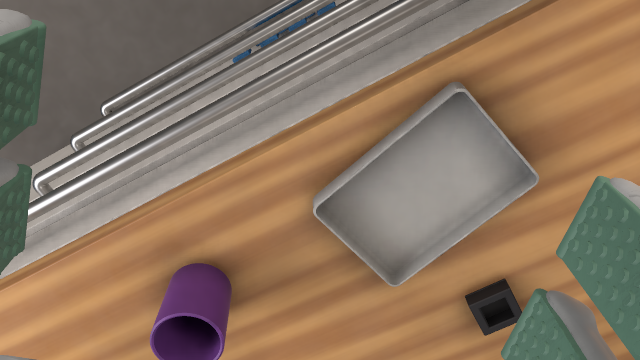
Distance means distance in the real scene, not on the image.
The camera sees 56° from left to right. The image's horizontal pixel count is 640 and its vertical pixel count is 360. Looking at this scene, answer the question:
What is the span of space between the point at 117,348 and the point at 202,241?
191 millimetres

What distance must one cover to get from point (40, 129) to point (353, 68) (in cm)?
110.7

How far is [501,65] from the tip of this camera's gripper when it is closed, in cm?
51.6

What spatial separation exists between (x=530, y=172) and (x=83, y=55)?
119.2 cm

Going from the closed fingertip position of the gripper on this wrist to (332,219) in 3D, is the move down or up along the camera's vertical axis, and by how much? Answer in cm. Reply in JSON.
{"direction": "down", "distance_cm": 3.7}

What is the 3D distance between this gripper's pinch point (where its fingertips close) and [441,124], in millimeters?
510

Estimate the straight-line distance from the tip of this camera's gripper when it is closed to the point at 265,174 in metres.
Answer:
0.52

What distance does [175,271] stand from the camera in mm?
692

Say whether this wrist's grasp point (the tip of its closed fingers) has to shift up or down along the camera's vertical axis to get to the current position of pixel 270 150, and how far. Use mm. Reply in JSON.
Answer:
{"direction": "up", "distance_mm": 37}

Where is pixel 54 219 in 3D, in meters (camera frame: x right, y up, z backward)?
(-0.398, -0.059, -0.904)

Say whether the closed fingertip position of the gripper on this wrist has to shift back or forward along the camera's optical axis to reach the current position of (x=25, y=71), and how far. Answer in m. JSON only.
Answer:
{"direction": "back", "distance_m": 0.024}

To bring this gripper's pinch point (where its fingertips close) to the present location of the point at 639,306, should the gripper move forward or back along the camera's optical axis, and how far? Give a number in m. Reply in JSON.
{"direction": "back", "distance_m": 0.023}

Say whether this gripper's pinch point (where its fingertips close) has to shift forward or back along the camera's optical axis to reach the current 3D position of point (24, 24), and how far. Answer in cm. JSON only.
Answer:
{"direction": "back", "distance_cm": 2.5}

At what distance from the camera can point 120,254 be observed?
68.1 centimetres

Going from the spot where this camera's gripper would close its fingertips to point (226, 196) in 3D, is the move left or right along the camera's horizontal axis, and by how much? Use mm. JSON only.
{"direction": "left", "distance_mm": 98}

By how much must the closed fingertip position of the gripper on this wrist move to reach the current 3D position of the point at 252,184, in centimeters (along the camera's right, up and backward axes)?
(-6.9, 0.2, -51.8)

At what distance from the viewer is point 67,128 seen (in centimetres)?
155.2

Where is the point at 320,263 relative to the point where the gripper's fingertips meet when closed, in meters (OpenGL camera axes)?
(0.003, -0.089, -0.564)

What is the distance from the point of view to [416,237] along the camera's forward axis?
678 mm

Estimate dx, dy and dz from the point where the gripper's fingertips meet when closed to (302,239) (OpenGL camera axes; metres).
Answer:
(-0.017, -0.060, -0.549)
